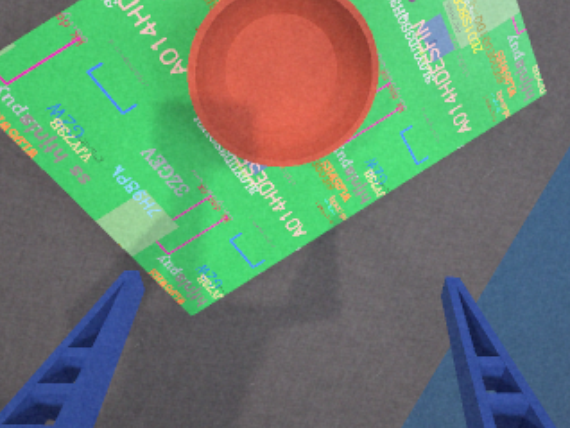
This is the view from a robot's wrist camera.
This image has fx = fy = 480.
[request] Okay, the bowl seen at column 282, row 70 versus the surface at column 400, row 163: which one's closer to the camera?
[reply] the bowl seen at column 282, row 70
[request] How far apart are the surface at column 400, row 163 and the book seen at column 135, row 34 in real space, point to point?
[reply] 136 mm
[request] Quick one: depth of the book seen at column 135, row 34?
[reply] 190 mm
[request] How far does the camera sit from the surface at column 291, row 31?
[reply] 194 mm
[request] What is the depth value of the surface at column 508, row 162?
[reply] 273 mm
